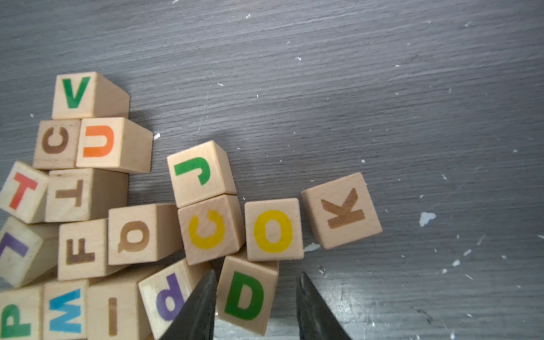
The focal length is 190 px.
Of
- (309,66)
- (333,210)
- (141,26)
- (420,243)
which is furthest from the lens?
(141,26)

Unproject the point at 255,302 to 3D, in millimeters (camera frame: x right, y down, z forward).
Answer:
(-5, 60, 94)

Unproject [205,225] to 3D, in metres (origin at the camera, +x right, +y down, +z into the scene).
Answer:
(-0.032, 0.027, 0.101)

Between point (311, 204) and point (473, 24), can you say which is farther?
point (473, 24)

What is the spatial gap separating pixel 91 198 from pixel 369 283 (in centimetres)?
17.2

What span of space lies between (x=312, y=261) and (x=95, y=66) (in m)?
0.219

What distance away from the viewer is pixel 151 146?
0.139m

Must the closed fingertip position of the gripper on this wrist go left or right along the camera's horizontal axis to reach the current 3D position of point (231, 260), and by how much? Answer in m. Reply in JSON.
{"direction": "left", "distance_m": 0.018}

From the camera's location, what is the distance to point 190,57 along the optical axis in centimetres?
14.8

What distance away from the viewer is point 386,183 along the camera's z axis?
0.121 meters

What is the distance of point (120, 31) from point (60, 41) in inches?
2.24

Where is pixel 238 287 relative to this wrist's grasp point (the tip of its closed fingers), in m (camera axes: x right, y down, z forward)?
(-0.014, 0.004, 0.000)

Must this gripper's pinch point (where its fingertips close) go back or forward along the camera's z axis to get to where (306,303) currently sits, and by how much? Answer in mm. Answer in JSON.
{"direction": "back", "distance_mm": 22}

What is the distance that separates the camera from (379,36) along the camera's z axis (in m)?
0.134

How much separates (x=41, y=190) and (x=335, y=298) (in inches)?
7.43

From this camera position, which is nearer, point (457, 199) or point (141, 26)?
point (457, 199)

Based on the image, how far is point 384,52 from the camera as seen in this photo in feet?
0.432

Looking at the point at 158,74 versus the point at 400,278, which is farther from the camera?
the point at 158,74

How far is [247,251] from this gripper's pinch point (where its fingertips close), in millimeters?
16

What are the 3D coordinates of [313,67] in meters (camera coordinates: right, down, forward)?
(0.034, -0.069, 0.136)

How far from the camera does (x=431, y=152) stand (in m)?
0.120

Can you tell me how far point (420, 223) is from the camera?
11.6 centimetres

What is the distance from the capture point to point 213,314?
0.086 meters

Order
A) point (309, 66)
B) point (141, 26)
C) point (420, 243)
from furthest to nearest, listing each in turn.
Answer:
point (141, 26), point (309, 66), point (420, 243)

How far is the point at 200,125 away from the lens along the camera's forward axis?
140mm

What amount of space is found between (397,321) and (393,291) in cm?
1.5

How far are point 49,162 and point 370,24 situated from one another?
8.92 inches
